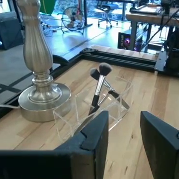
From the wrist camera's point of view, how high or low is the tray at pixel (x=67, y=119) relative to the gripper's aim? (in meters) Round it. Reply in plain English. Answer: Relative to where the jaws point in the wrist view, the tray at pixel (x=67, y=119) is 0.14m down.
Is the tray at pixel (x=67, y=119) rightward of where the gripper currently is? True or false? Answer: false
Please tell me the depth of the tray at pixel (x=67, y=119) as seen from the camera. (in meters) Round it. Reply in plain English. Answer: The tray at pixel (x=67, y=119) appears at a camera distance of 0.38m.
